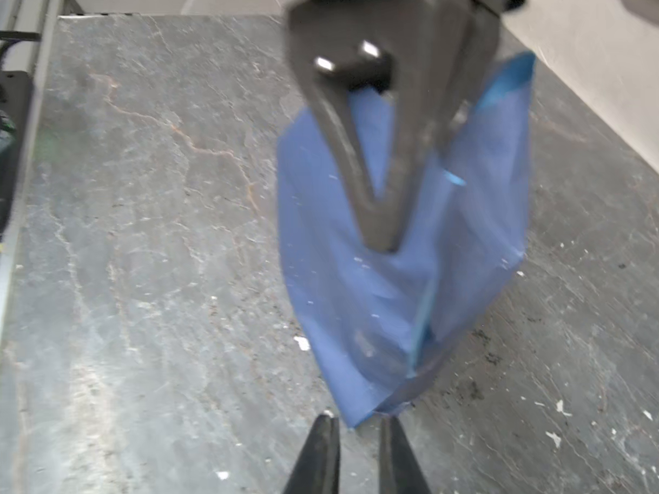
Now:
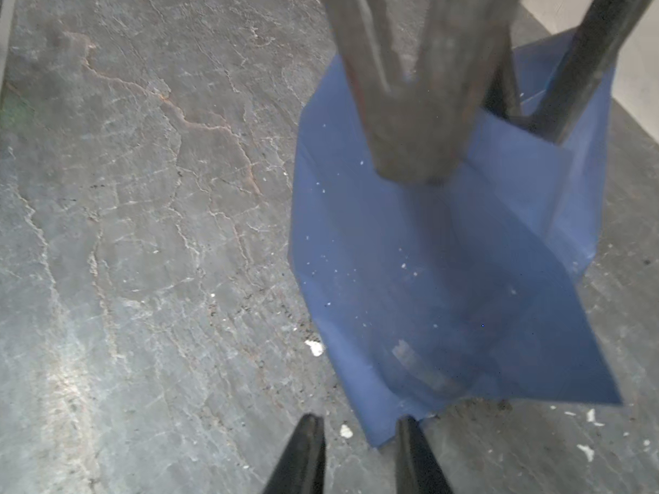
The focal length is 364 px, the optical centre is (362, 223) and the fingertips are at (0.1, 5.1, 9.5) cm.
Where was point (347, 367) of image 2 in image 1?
[327, 358]
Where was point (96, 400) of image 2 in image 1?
[112, 385]
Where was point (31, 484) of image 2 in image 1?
[57, 454]
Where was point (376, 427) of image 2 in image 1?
[352, 411]
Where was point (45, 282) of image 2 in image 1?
[71, 287]
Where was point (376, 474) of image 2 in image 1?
[354, 454]
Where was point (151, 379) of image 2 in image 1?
[159, 369]
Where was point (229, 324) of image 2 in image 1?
[227, 322]
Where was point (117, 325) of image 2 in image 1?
[131, 323]
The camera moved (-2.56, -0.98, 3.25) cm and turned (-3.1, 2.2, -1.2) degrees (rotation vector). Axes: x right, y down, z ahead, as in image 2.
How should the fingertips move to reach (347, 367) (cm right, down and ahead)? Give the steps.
Match in image 1: (327, 358)
Lens distortion: small
Without the rotation = (327, 358) rotated by (3.1, -2.2, 1.2) degrees = (311, 336)
Parallax in x = 311 − 347 = -36 px
Pixels from centre = 311 − 362 = -51 px
Depth = (focal length × move right − pixels from centre × move ahead) ÷ parallax = (364 × (-2.56) − (-51) × 3.25) ÷ (-36) = (-931.84 − (-165.75)) ÷ (-36) = -766.09 ÷ (-36) = 21.3 cm
Right of the camera ≈ -0.9 cm
Down from the camera ≈ 7.9 cm
From the fingertips = (right, down, depth) − fingertips = (-0.9, 7.9, 21.3) − (0.1, 5.1, 9.5) = (-1.0, 2.8, 11.8) cm
If I closed now, would that point be between the fingertips? no
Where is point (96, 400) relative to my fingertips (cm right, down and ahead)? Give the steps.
Match in image 1: (112, 385)
Lens distortion: small
Without the rotation = (112, 385) rotated by (3.1, -2.2, 1.2) degrees = (94, 361)
Parallax in y = 361 − 400 = -39 px
Pixels from centre = 361 − 223 = 138 px
Depth = (focal length × move down − pixels from centre × move ahead) ÷ parallax = (364 × (-0.98) − 138 × 3.25) ÷ (-39) = (-356.72 − 448.5) ÷ (-39) = -805.22 ÷ (-39) = 20.6 cm
Right of the camera ≈ -15.0 cm
Down from the camera ≈ 9.3 cm
From the fingertips = (right, down, depth) − fingertips = (-15.0, 9.3, 20.6) − (0.1, 5.1, 9.5) = (-15.1, 4.2, 11.1) cm
If I closed now, would that point be between the fingertips? no
